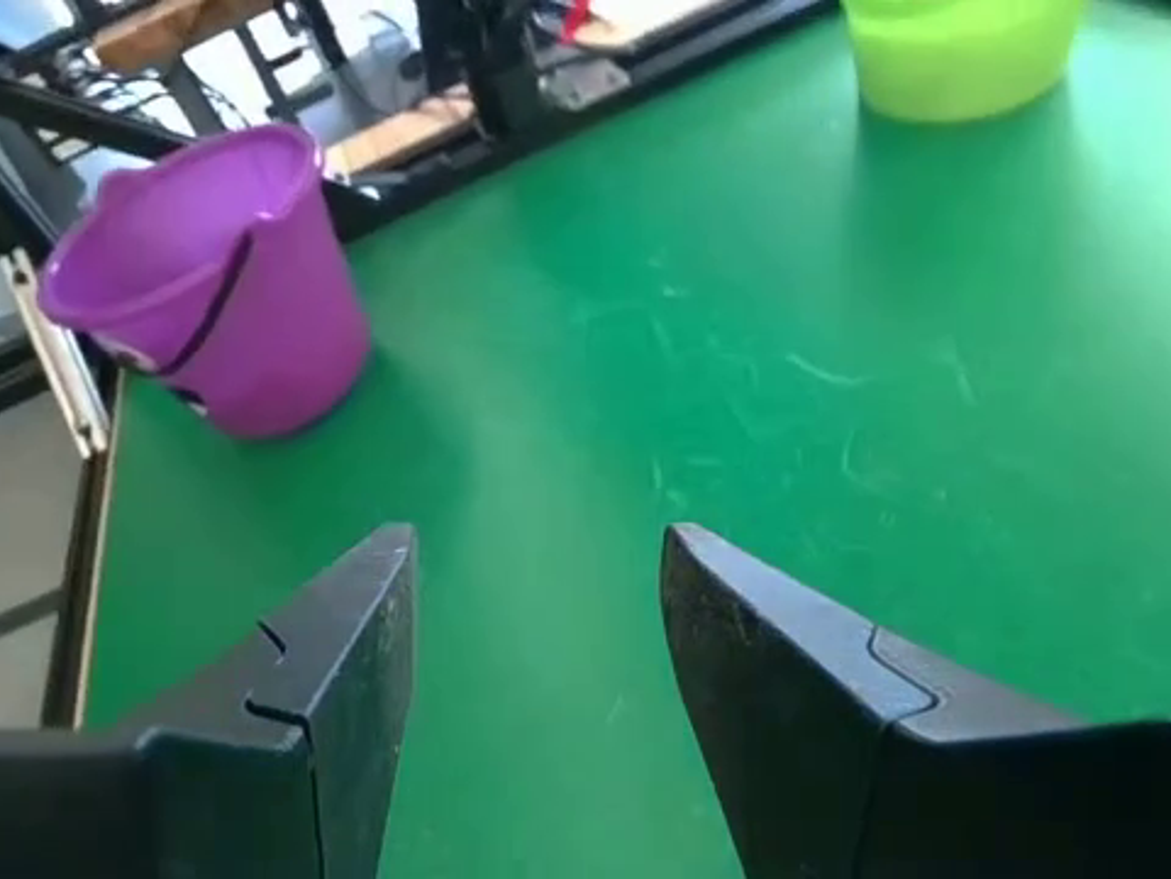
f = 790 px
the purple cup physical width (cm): 14.2
